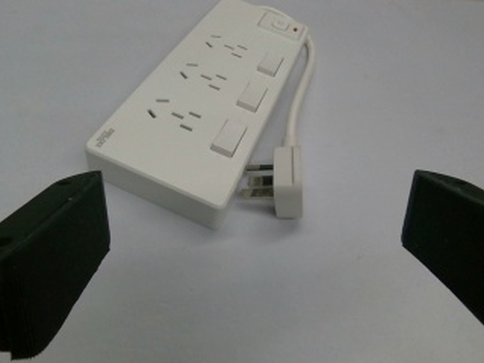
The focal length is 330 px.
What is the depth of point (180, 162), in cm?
18.5
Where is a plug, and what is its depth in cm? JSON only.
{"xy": [276, 183], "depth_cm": 18.0}
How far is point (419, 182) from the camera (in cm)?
9.1
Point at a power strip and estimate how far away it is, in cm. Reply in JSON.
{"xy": [171, 147], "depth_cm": 19.0}
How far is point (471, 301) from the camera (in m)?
0.078
